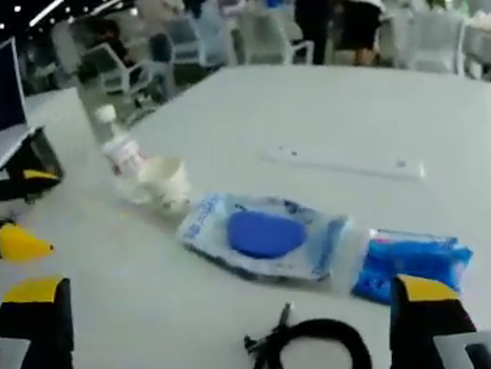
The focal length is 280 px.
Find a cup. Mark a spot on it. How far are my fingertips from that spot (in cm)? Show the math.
Where the fingertips would meet: pixel (251, 274), depth ≈ 12.8 cm
Cup: pixel (163, 178), depth ≈ 37.6 cm
Forward = object depth − fingertip depth = 37.6 − 12.8 = 24.8 cm
Right of the fingertips ≈ -10.1 cm
Down from the fingertips ≈ -3.1 cm
Total distance = √(forward² + right² + down²) = √(24.8² + (-10.1)² + (-3.1)²) = 27.0 cm
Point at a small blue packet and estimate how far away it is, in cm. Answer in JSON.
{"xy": [425, 257], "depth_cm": 22.8}
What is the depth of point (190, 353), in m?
0.232
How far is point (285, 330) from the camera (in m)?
0.224
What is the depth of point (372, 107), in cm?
59.4
